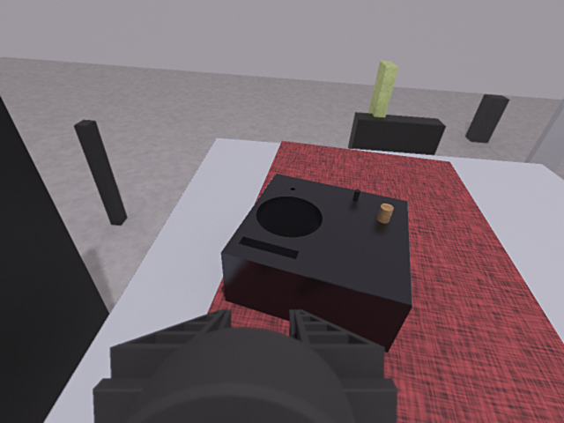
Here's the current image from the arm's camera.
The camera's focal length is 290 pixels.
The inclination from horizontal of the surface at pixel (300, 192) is 0°.
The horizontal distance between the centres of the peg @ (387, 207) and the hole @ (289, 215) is 0.076 metres.
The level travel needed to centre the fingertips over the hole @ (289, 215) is 0.105 metres.
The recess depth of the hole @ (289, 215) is 0.032 metres.
